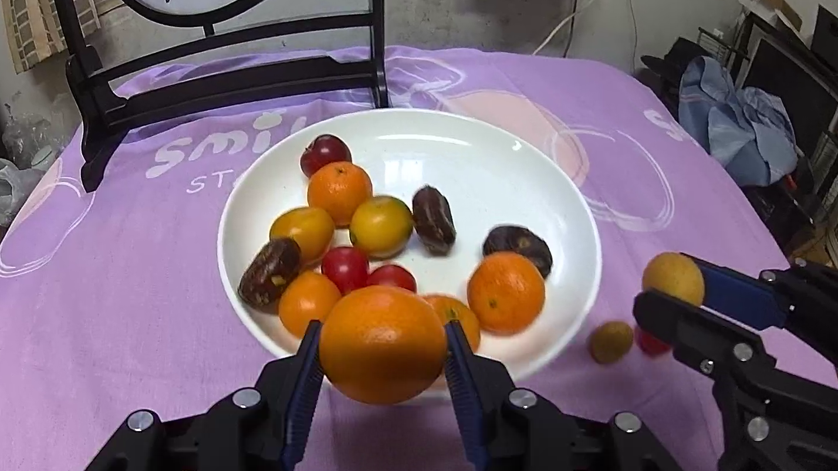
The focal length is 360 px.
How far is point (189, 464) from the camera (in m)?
0.06
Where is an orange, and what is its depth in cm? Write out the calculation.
Position in the image: (382, 344)
Edges: (319, 345), (446, 345)
Span in pixels = 446 - 319 = 127 px
Real span: about 3.6 cm
Depth = focal length * real span / span in pixels = 360 * 3.6 / 127 = 10.2 cm
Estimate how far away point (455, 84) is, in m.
0.40
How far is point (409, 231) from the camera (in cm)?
22.4
